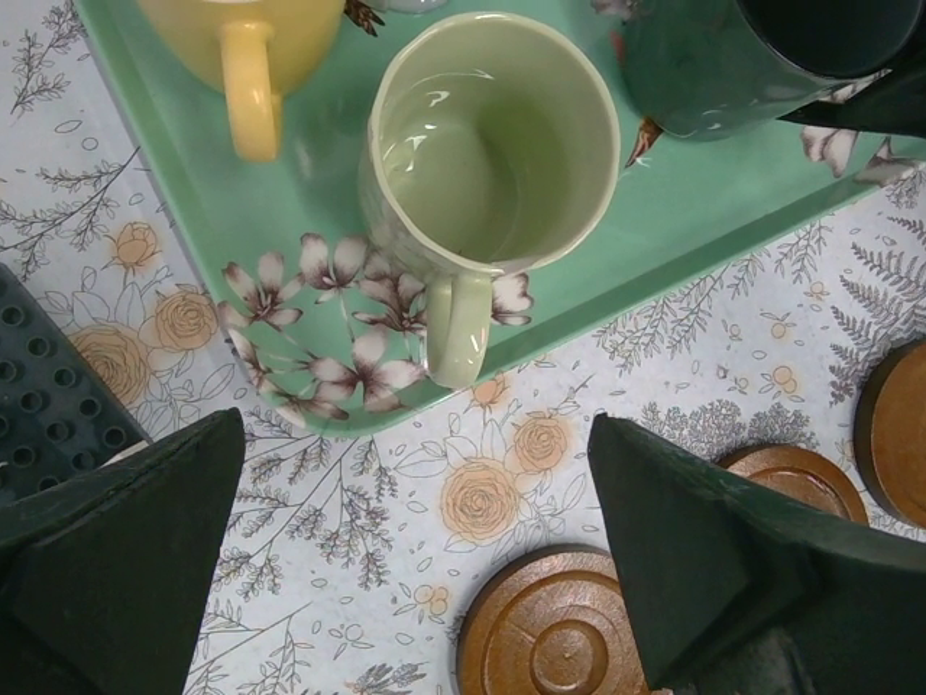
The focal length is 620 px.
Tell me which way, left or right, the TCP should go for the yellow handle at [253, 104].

Left

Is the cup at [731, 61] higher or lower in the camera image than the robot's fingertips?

Higher

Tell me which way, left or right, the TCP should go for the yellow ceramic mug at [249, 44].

Left

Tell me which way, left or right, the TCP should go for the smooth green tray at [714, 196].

Right

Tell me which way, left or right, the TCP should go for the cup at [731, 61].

Right

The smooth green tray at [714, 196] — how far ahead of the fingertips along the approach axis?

18.7 cm

